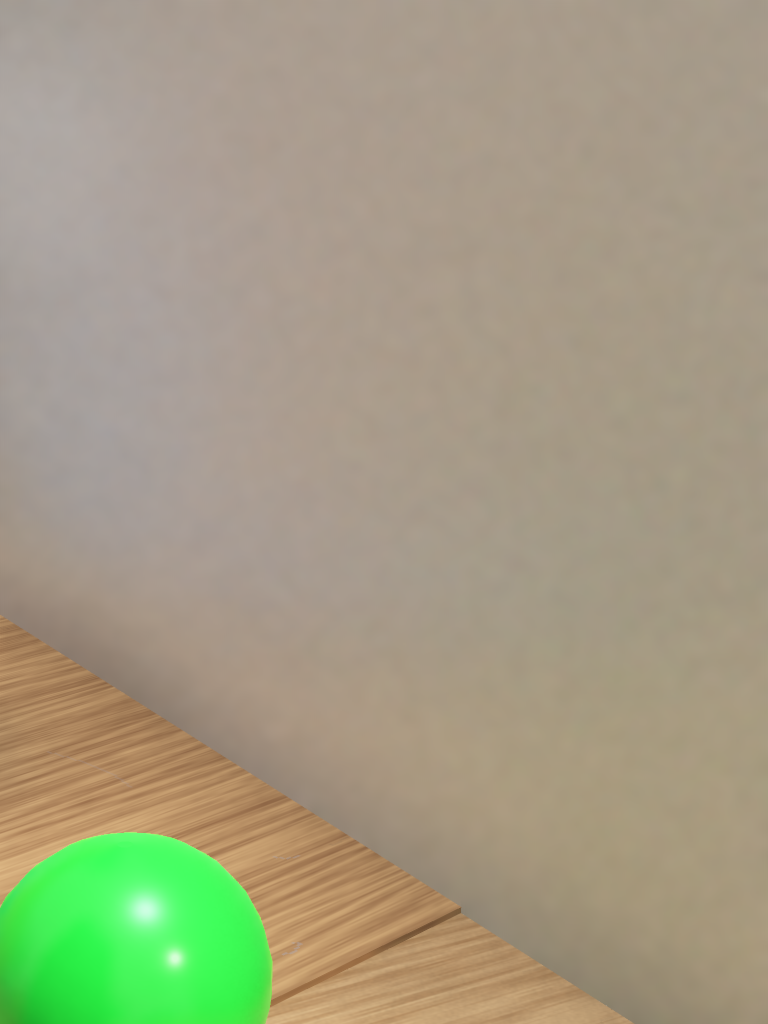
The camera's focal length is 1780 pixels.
Q: Which is nearer to the camera, would you say: the point at <668, 1013> or the point at <451, 833>?
A: The point at <668, 1013> is closer.
Q: How distant is the point at <462, 413> from the point at <42, 285>? No need to be exact.
A: I'd say 169 millimeters.
Q: Is the point at <665, 455> at less than 100 millimeters from the camera? Yes or no?
A: No
